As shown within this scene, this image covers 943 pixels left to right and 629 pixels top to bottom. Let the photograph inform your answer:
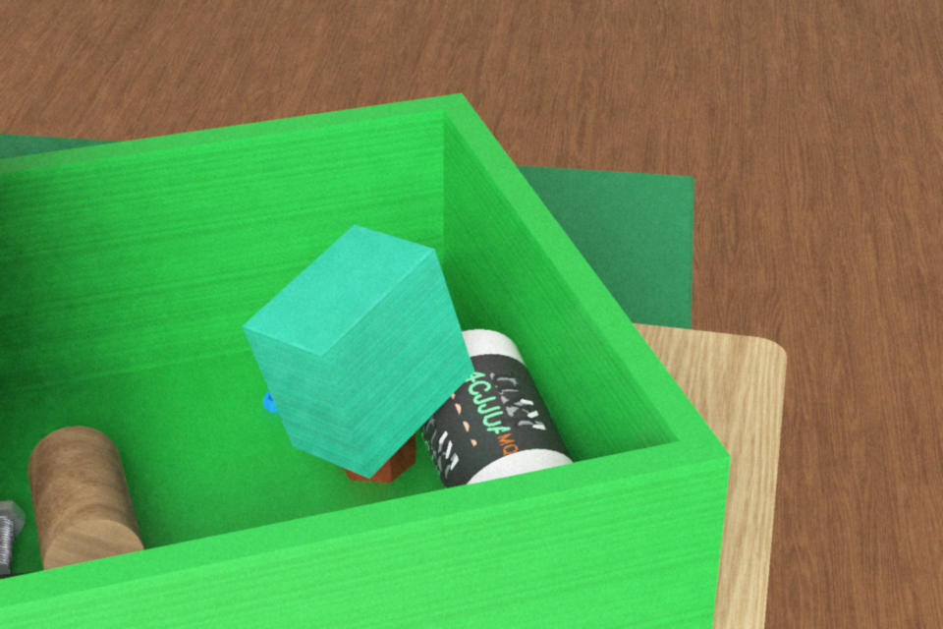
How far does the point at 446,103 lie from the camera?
2.901 feet

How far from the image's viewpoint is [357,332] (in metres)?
0.690

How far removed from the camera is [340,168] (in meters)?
0.878

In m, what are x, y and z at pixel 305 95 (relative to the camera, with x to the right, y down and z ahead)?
(-0.267, -0.351, 2.984)

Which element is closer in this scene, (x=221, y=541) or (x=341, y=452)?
(x=221, y=541)

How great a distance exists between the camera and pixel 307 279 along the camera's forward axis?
0.716 metres

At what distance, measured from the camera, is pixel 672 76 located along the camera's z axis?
3.057 m

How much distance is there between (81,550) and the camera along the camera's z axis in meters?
0.719

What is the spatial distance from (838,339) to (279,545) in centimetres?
187.8

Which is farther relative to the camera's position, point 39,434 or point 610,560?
point 39,434

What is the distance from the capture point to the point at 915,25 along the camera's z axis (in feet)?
10.619

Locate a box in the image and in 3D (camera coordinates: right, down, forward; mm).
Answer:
(360, 349), at (-41, 13, 694)

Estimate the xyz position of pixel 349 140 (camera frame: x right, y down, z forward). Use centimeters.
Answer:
(-5.7, -8.2, 87.1)

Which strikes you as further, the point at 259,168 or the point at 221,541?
the point at 259,168

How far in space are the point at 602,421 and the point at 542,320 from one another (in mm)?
68

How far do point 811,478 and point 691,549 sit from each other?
153.0 cm

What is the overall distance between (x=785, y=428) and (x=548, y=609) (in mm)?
1621

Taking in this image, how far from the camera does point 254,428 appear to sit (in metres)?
0.862
